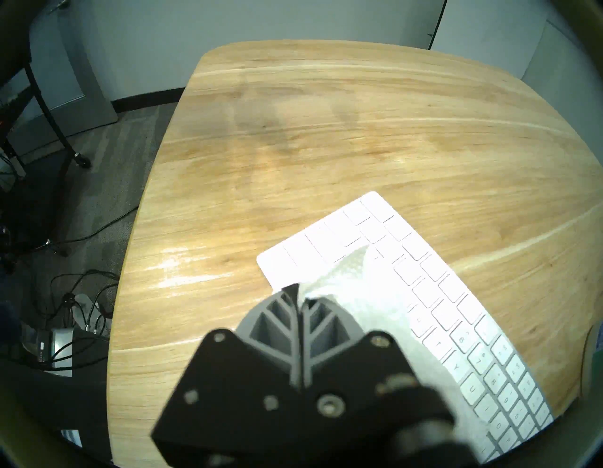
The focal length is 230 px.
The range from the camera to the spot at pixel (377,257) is 16.1 centimeters.
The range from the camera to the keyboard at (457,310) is 14.3 centimeters.
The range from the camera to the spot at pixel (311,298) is 9.9 centimeters.
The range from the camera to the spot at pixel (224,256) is 16.2 centimeters.
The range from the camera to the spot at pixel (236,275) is 15.5 centimeters.
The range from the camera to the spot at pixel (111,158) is 120.4 centimeters.
